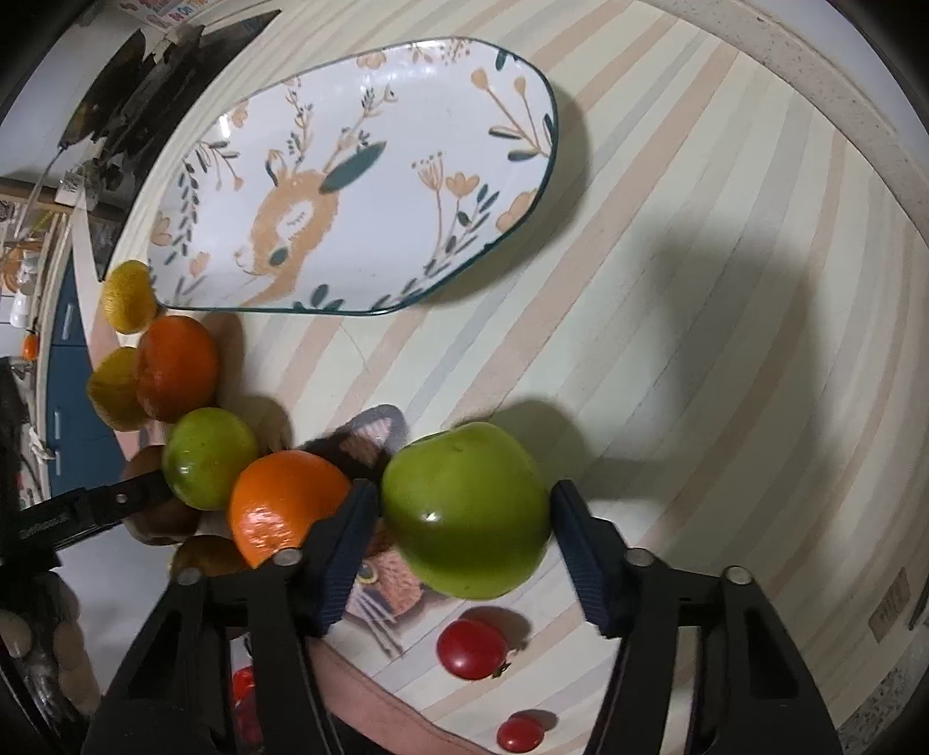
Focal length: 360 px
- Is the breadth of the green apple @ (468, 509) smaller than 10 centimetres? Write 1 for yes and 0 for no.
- 1
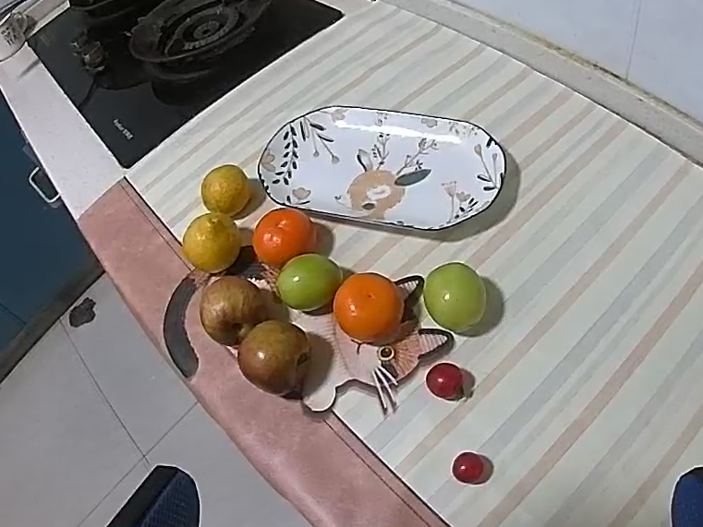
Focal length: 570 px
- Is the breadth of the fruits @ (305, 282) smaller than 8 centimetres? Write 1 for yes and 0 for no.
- 1
